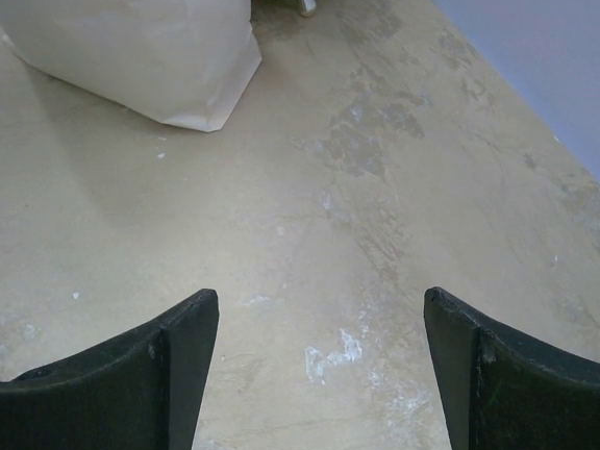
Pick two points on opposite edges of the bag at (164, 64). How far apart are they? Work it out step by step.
Real size ≈ 24.8 cm
Edge pixels: (28, 64), (259, 64)
Size in the image = 259 - 28 = 231 px
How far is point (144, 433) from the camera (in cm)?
8.9
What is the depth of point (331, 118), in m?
0.50
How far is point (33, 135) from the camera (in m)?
0.41
